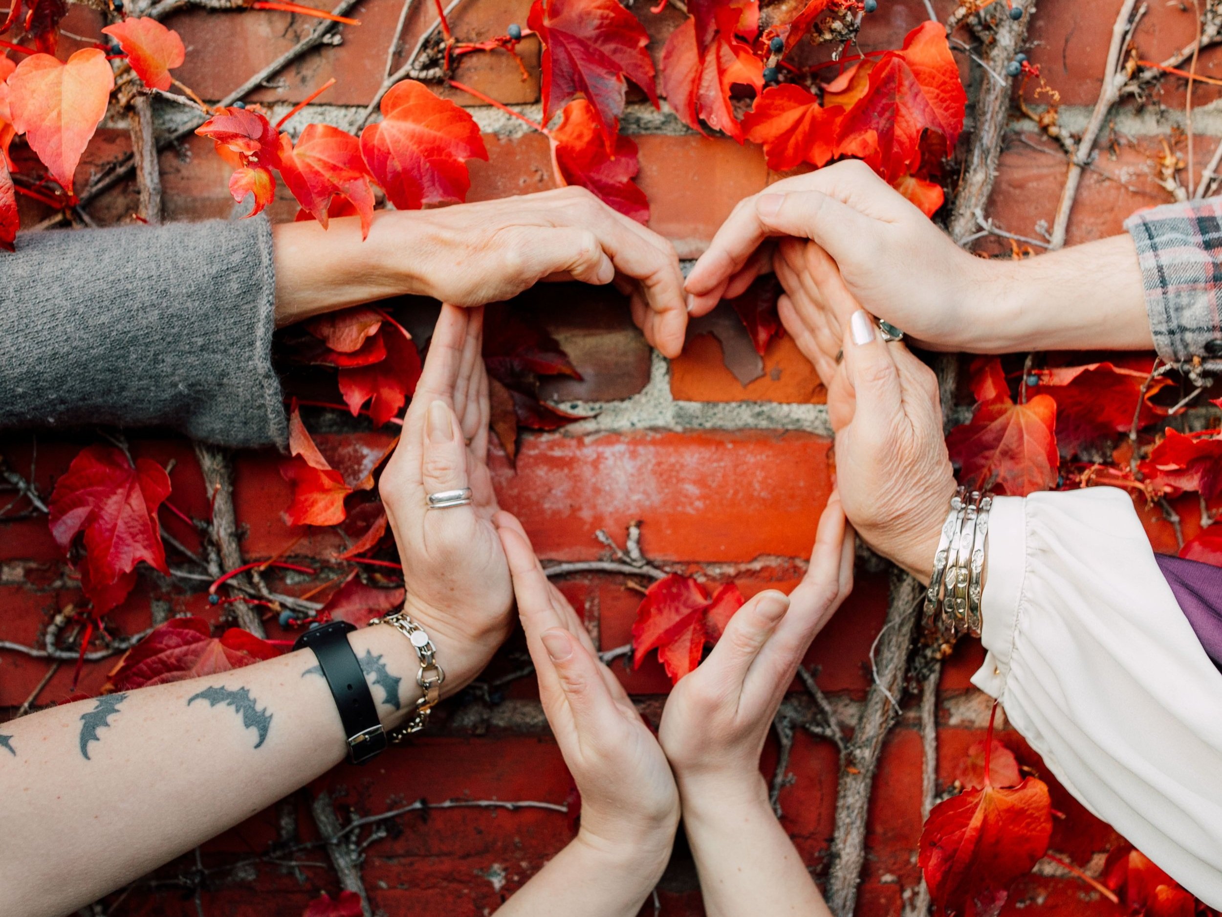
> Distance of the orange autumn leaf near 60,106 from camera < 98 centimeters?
yes
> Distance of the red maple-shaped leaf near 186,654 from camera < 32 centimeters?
no
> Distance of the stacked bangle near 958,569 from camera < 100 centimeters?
yes
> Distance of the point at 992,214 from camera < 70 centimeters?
yes
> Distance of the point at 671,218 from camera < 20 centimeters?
no
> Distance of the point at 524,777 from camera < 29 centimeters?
no
